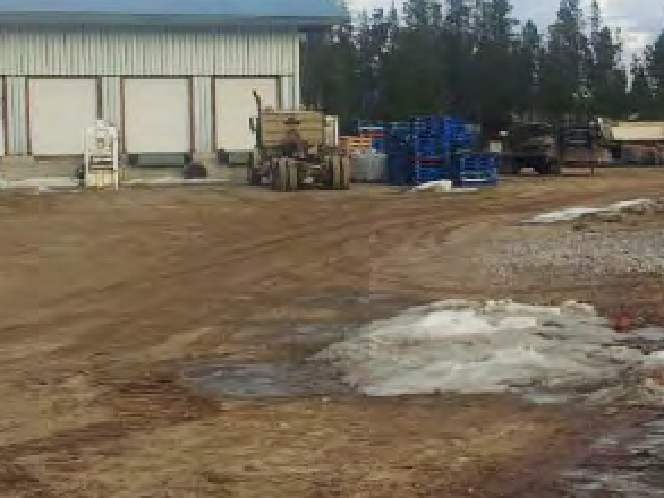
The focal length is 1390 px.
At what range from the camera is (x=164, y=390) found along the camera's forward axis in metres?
10.8

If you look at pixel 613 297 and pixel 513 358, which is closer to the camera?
pixel 513 358

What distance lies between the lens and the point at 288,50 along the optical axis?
44.1 meters

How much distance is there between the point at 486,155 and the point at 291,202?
8.28 m

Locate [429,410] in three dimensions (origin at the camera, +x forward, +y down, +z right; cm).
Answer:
(955, 111, 67)

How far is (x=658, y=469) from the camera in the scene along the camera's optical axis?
7.67 metres

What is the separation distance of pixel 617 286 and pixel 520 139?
29.6 meters

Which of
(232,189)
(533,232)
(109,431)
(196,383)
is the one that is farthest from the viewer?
(232,189)

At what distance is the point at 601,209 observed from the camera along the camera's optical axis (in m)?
26.7

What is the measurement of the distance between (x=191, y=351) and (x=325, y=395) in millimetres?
2646

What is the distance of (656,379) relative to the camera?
9.96 metres

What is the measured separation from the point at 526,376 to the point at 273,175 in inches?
1051

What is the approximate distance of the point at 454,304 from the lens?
1373 centimetres

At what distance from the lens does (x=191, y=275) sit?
18.7 meters

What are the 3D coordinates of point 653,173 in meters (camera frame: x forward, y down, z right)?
(44.55, -2.45, 10.44)

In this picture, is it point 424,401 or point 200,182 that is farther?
point 200,182

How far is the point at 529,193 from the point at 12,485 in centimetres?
2705

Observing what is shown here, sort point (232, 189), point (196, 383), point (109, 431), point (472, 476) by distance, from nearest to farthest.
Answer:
1. point (472, 476)
2. point (109, 431)
3. point (196, 383)
4. point (232, 189)

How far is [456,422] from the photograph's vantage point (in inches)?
360

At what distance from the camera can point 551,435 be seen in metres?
8.62

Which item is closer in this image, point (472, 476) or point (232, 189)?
point (472, 476)

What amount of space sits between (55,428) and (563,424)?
3352 mm

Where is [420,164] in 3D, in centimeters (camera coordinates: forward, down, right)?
(3748, -230, 240)
